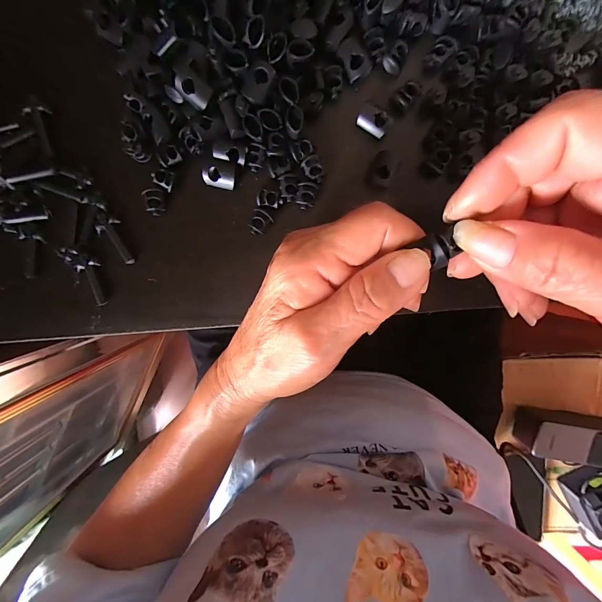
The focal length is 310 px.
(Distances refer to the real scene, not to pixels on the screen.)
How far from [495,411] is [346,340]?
40.0cm

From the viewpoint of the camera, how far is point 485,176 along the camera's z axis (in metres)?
0.11

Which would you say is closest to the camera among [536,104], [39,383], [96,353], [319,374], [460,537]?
[319,374]

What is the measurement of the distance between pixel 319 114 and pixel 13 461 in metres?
0.67

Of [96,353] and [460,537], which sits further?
[96,353]

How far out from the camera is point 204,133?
0.18 metres

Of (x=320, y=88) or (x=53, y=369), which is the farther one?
(x=53, y=369)

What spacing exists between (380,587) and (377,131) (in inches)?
10.13

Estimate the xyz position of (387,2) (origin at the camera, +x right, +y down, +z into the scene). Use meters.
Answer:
(0.045, -0.156, 0.162)

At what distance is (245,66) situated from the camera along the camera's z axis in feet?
0.55

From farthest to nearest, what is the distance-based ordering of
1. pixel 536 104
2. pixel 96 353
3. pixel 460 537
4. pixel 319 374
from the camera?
pixel 96 353 > pixel 460 537 > pixel 536 104 > pixel 319 374

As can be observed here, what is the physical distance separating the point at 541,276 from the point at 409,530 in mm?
179

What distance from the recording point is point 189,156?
7.44 inches

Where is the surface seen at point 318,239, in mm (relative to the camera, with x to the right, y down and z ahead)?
(7, -25, 128)

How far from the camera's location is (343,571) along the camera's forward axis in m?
0.18

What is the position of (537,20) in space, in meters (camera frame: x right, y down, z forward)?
(0.126, -0.149, 0.164)

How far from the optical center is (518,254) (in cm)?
10.9

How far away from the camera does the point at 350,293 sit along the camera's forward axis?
0.407 ft

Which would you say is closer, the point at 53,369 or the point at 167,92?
the point at 167,92

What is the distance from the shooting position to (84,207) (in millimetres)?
197

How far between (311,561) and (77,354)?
498mm

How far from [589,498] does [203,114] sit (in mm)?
661

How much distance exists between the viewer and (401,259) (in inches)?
4.88
